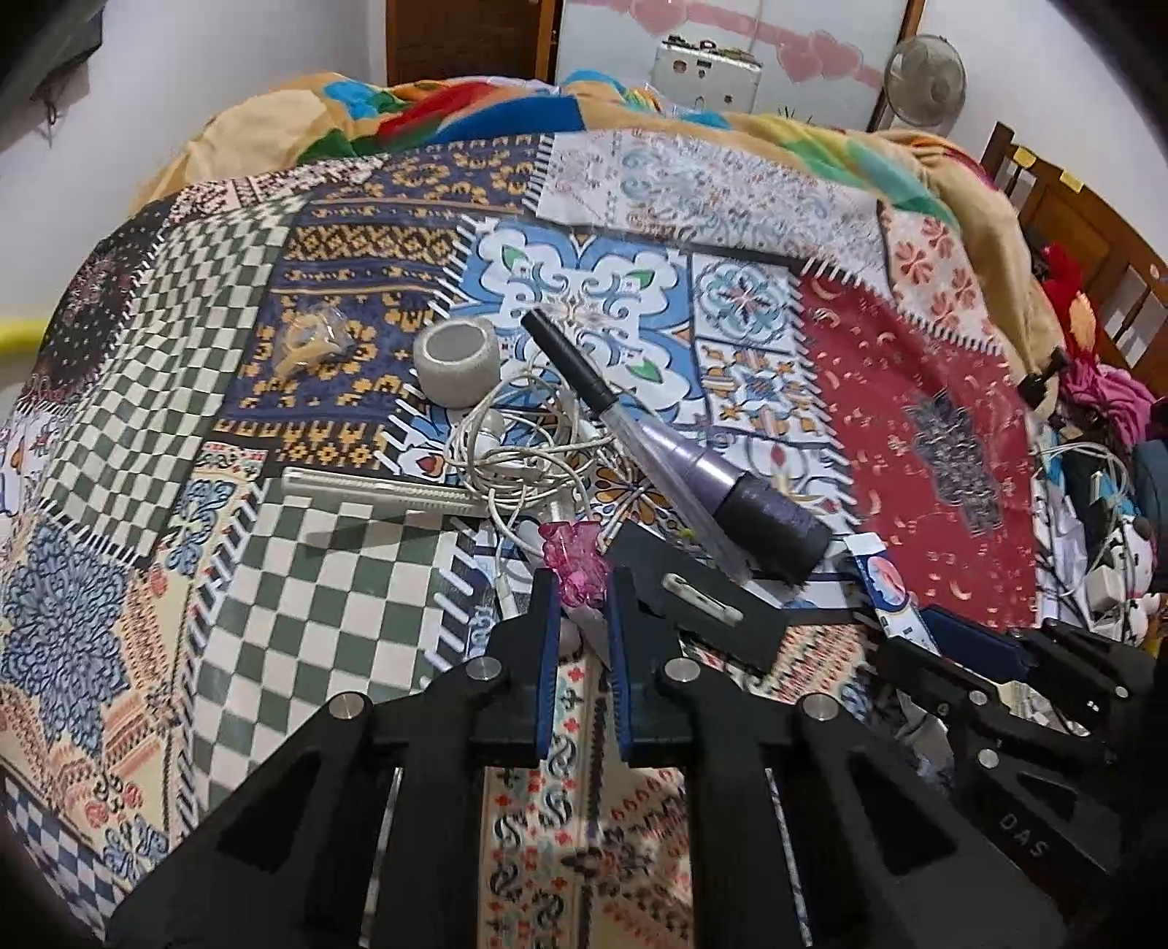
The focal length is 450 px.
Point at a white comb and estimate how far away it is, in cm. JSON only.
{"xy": [380, 493], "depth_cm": 14.8}
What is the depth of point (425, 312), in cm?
21.0
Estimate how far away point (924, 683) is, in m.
0.105
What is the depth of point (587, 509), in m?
0.164
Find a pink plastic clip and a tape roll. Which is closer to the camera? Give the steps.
Pink plastic clip: pixel (574, 560), depth ≈ 14.1 cm
Tape roll: pixel (457, 358), depth ≈ 18.0 cm
Compare the depths: 14.1 < 18.0
Answer: pink plastic clip
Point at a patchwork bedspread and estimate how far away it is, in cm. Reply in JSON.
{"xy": [218, 570], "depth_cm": 13.6}
